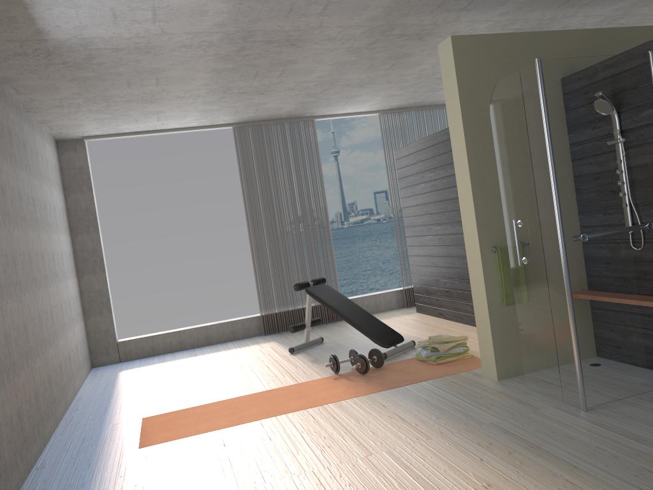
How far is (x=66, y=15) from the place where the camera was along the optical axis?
3.38 metres

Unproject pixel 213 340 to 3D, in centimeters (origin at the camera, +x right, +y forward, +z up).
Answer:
(-145, 725, -122)

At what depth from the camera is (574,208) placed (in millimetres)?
3308

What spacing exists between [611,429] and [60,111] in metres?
5.29

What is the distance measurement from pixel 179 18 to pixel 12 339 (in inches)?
92.9

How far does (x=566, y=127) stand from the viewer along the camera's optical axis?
3296 millimetres

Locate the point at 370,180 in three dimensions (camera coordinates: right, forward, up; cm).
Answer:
(284, 3681, 417)

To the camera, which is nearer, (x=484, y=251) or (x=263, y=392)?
(x=484, y=251)

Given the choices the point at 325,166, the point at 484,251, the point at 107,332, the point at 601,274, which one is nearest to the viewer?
the point at 601,274

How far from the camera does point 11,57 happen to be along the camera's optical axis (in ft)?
12.8

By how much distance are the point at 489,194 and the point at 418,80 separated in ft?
8.77

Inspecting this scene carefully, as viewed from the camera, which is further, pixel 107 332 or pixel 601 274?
pixel 107 332

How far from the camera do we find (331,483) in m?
2.87

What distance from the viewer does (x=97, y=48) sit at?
3.98 meters

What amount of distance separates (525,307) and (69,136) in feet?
18.0

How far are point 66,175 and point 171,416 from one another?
3.76 metres

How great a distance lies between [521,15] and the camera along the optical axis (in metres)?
4.61

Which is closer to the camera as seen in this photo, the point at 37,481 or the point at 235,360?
the point at 37,481

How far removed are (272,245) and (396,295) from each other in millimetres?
1912

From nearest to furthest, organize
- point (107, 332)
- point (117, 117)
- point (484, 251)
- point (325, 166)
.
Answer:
point (484, 251) < point (117, 117) < point (107, 332) < point (325, 166)

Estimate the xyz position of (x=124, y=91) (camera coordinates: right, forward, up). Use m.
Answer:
(-1.83, 5.13, 1.39)

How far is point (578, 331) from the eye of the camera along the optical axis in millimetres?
3307

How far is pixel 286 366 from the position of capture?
5.51 meters
